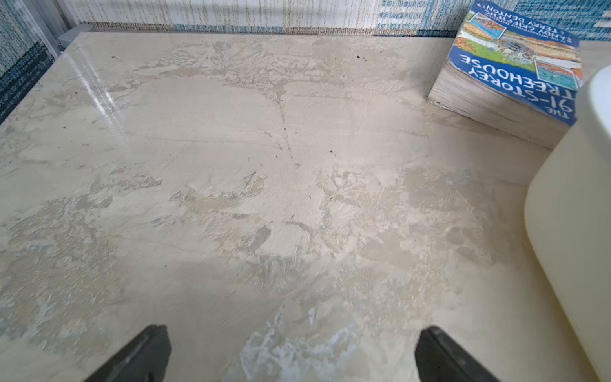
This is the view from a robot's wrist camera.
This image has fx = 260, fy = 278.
Prompt: dist the point at <382, 293> to the point at <193, 119>? [centimeters] Just the number.
Response: 21.0

Prompt: How far is the point at <570, 329> from where the picture was taken? [centimeters] Just the number.
Response: 16.1

Prompt: Guess how far the point at <15, 42> is from the lens. [centimeters] Just the number.
Response: 29.0

Prompt: Would you say the point at <203, 82> is behind the point at <144, 331>, depth-wise, from the camera's view?
Response: Yes.

Prompt: Which is the far one, the point at <193, 119> or the point at <266, 294>?
Response: point at <193, 119>

Prompt: what is distance of the point at <382, 293> to the camera
[centimeters] Just the number.
Response: 16.6

Prompt: Please determine how far apart the point at <266, 294> and the point at <203, 82> are. [centimeters] Just the number.
Response: 22.0

